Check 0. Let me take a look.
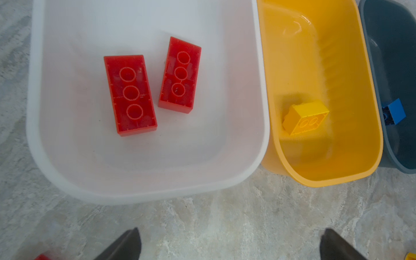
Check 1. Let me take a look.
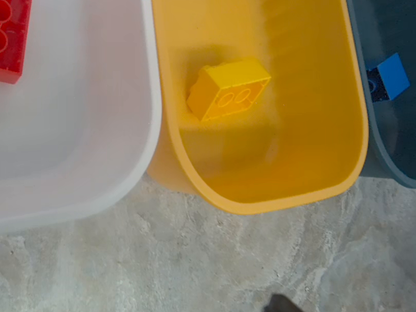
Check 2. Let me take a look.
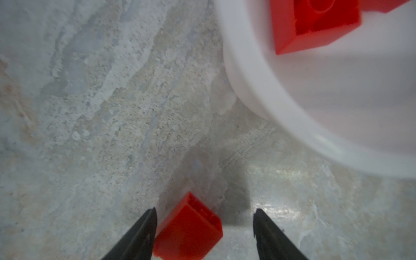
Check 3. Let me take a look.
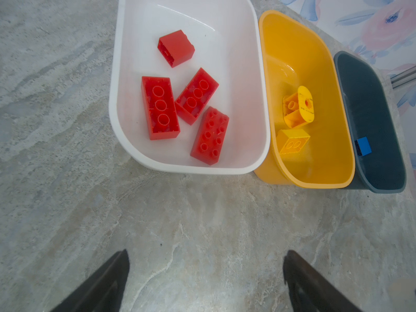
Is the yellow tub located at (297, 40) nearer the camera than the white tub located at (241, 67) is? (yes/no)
no

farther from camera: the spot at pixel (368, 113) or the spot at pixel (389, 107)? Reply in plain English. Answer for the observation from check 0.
I think the spot at pixel (389, 107).

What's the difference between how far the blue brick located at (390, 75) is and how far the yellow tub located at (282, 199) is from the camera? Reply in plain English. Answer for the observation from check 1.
Close to 156 millimetres.

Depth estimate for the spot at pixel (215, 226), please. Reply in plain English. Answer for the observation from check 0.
About 207 millimetres.

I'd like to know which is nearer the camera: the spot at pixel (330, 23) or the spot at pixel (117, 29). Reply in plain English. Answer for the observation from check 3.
Looks like the spot at pixel (117, 29).

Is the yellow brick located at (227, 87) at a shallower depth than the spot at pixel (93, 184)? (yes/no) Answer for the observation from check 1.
no

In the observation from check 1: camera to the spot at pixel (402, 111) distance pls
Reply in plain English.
423 millimetres or so.

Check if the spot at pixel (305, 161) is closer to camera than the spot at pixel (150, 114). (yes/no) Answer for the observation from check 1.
no

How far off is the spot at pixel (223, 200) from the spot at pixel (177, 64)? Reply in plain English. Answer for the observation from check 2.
Around 93 millimetres, point to point.

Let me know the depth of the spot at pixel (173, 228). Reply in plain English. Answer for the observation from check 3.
Depth: 197 millimetres.

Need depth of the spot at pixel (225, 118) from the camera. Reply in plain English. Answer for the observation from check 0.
Looks like 221 millimetres.

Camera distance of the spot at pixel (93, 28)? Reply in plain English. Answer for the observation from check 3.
About 210 millimetres from the camera.

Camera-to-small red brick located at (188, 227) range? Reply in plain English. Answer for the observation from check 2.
That's 90 millimetres.

